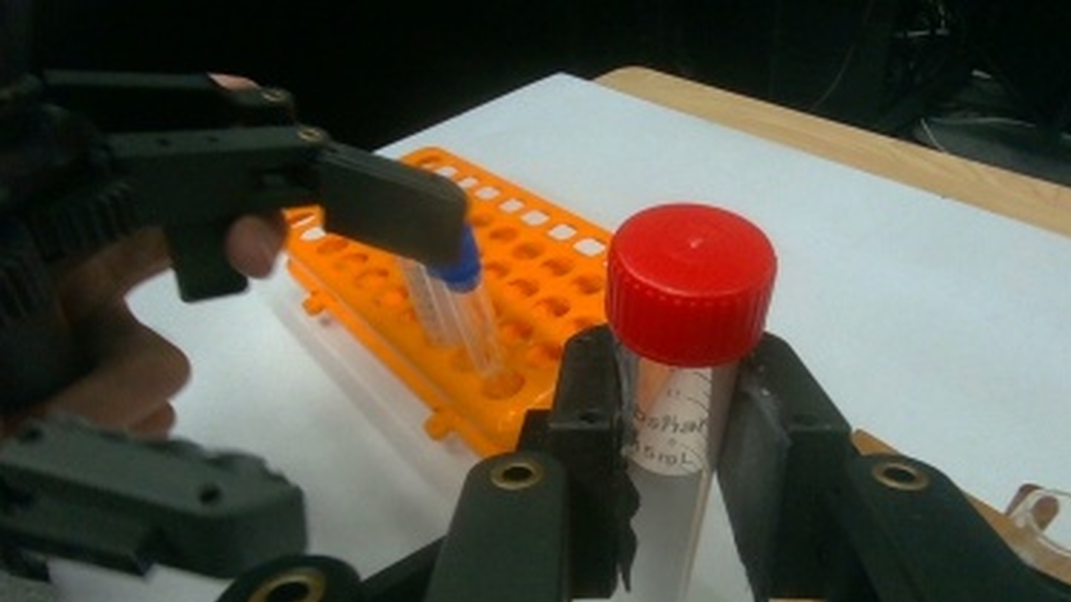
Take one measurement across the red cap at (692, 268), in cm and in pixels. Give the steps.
Physical size ≈ 1.7 cm
Opposite edges: (692, 205), (692, 367)
Apparent size = 367 − 205 = 162 px
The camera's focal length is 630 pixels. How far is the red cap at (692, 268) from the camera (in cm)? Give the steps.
Depth = focal length × physical size / apparent size = 630 × 1.7 / 162 = 6.6 cm
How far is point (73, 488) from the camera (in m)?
0.099
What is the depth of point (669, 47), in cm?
157.3
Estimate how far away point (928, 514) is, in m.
0.062
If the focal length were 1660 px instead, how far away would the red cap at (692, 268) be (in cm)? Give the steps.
Depth = focal length × physical size / apparent size = 1660 × 1.7 / 162 = 17.4 cm
